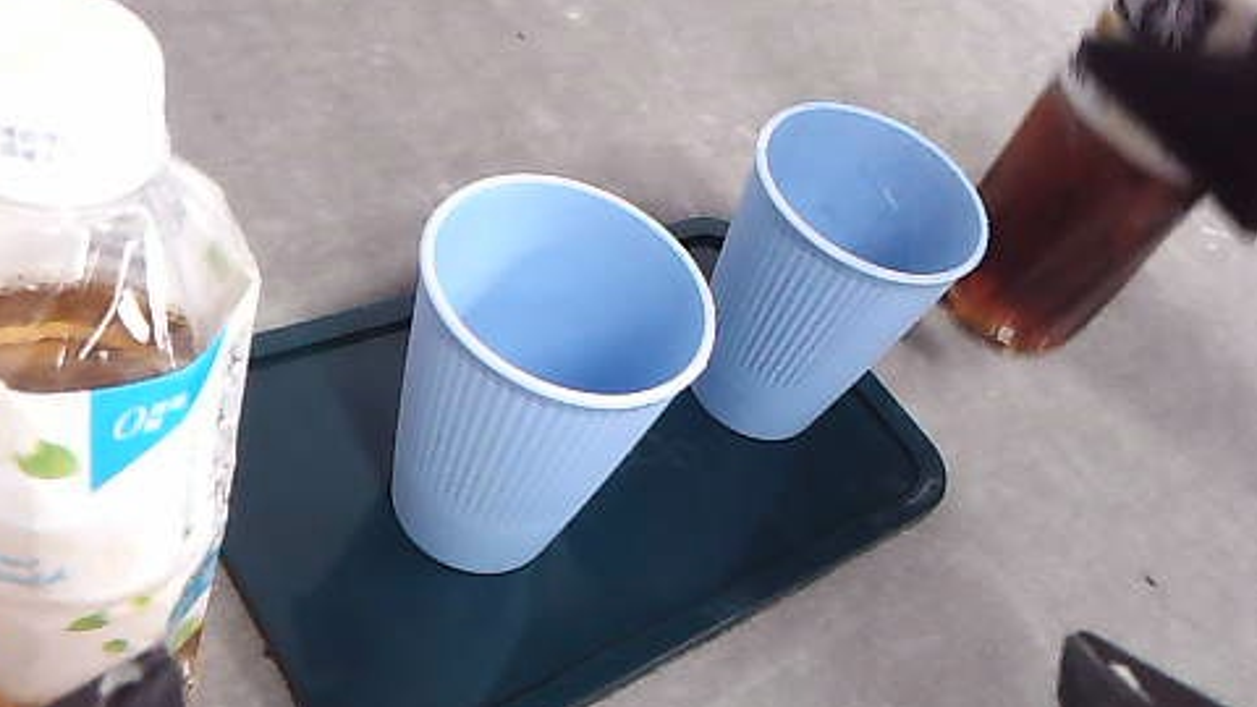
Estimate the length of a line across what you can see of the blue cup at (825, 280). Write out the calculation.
True size ≈ 7.3 cm
Endpoints: (745, 197), (888, 346)
Apparent size = sqrt((888 - 745)^2 + (346 - 197)^2) = 207 px
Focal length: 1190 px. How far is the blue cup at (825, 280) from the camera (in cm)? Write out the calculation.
Depth = focal length * true size / apparent size = 1190 * 7.3 / 207 = 42.0 cm
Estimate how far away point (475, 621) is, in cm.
37.5
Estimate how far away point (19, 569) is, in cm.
21.9
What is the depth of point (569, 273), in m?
0.366
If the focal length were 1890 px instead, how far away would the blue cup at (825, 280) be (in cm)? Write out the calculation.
Depth = focal length * true size / apparent size = 1890 * 7.3 / 207 = 66.7 cm
